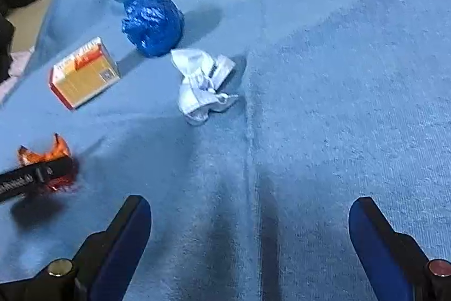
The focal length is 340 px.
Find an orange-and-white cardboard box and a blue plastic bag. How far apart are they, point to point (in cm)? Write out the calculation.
Orange-and-white cardboard box: at (78, 77), depth ≈ 36.4 cm
Blue plastic bag: at (154, 20), depth ≈ 35.6 cm
Gap across the image ≈ 11.5 cm
Depth gap = 36.4 - 35.6 = 0.8 cm
Straight-line distance = √(gap across the image² + depth gap²) = √(11.5² + 0.8²) = 11.5 cm
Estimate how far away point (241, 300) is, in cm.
15.2
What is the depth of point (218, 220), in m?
0.193
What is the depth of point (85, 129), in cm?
33.5
